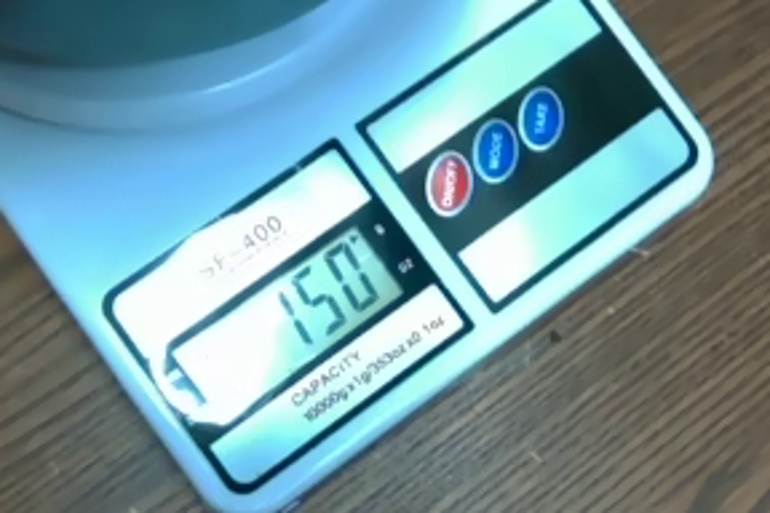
approx. length of the display at column 335, row 292 (metres):
0.053
the display at column 335, row 292 span across (metres):
0.020
